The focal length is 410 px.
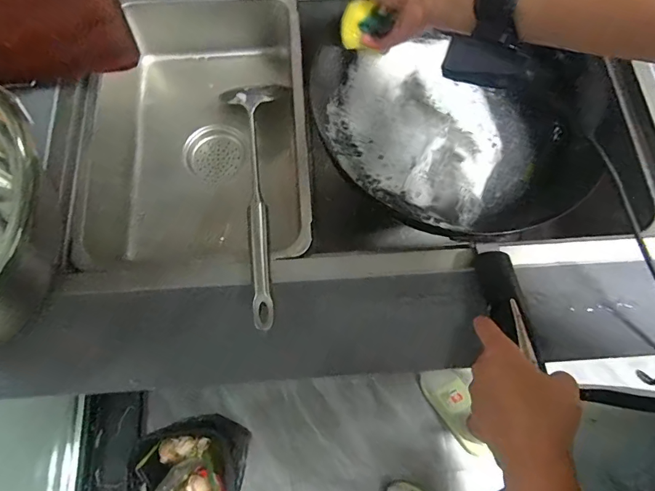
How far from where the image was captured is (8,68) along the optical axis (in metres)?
0.399

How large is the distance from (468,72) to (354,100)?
0.646 ft

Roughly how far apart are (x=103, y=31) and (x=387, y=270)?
0.346 m

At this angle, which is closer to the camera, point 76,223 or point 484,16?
point 484,16

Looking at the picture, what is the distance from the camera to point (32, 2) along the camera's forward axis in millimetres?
353

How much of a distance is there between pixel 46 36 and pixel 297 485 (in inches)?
39.01

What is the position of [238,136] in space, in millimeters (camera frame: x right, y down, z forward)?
(-124, -152, 564)

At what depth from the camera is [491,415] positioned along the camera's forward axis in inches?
11.56

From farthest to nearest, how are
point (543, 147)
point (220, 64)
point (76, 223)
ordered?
point (220, 64)
point (543, 147)
point (76, 223)

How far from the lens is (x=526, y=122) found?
1.660ft

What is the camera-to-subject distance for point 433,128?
0.528 meters

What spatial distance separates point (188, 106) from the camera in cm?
58.1

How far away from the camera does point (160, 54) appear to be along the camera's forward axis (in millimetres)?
581

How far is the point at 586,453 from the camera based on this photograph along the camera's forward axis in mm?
507

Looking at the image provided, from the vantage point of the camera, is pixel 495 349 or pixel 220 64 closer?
pixel 495 349

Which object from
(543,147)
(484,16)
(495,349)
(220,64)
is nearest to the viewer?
(495,349)

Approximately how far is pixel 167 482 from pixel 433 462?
61.7 cm

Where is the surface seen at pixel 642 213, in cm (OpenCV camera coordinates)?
(33.6, -3.4, 43.3)

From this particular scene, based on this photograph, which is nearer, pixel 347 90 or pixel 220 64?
pixel 347 90

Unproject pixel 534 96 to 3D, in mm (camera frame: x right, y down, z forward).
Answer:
(253, -183, 497)

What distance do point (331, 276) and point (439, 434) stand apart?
2.757 feet

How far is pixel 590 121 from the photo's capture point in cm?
47.8
